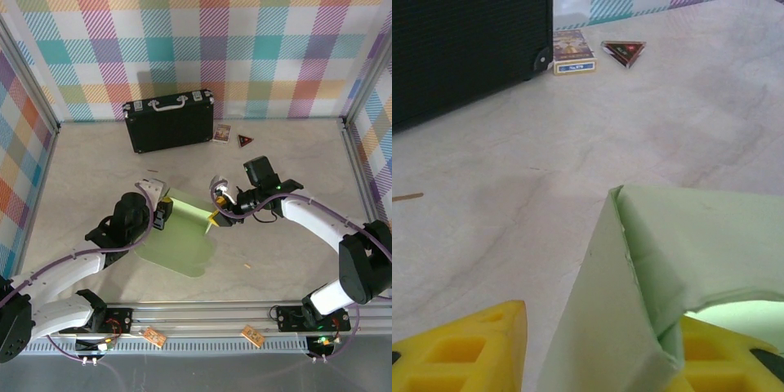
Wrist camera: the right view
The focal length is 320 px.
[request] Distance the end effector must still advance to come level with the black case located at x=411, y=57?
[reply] 26.1 centimetres
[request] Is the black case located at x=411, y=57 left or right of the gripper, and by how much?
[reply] Left 15.0 centimetres
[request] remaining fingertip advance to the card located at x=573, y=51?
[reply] 41.8 centimetres
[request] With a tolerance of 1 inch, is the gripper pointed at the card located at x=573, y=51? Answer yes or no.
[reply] No
